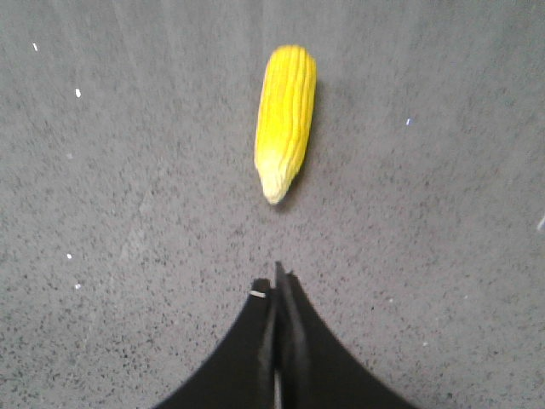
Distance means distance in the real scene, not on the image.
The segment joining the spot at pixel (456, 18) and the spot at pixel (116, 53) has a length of 42 cm.
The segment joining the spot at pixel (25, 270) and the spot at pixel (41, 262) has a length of 1 cm.
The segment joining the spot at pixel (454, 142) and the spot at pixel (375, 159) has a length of 8 cm.
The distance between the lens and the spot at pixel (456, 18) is 54 cm.
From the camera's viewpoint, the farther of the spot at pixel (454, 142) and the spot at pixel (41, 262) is the spot at pixel (454, 142).
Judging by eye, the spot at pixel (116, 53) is 48 cm from the camera.
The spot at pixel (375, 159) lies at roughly 38 cm from the camera.
